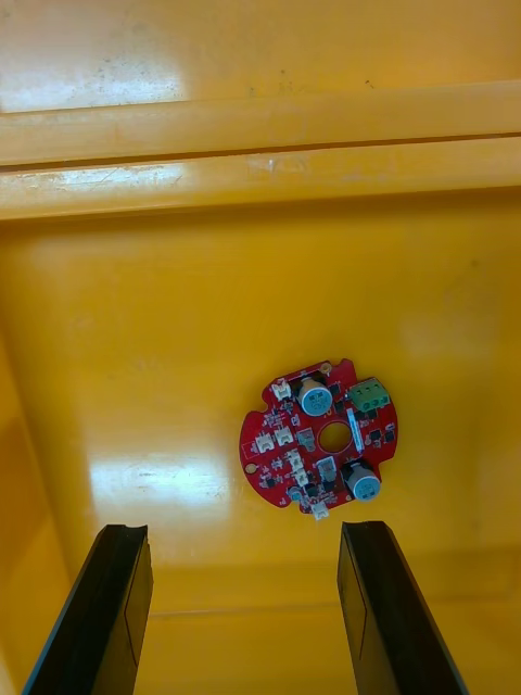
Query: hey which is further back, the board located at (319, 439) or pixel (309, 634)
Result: pixel (309, 634)
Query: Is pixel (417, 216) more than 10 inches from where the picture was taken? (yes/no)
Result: no
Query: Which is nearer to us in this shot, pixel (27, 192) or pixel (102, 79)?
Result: pixel (27, 192)
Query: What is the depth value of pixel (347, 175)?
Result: 5.5 inches
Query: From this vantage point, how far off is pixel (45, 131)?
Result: 5.3 inches
